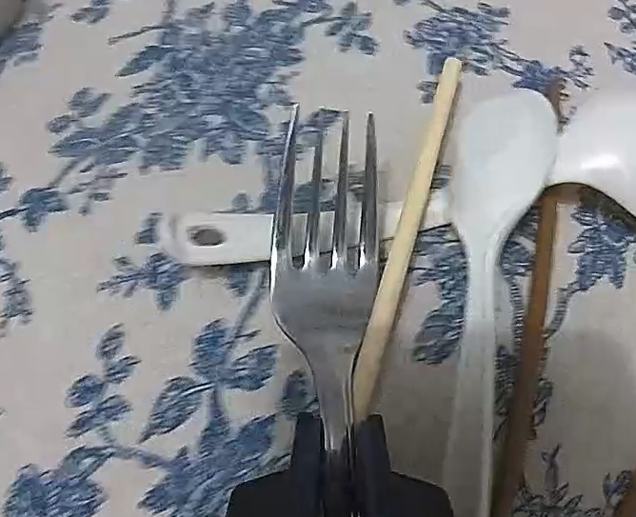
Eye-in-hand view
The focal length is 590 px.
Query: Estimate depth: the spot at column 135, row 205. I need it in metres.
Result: 0.17 m.
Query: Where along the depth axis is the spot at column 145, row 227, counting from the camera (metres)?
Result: 0.16 m.
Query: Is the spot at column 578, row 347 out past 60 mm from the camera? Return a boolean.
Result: True
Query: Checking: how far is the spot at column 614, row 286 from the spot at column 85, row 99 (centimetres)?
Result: 18 cm.
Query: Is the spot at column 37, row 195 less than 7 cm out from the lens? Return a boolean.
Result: False
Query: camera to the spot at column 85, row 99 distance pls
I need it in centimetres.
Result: 19 cm.
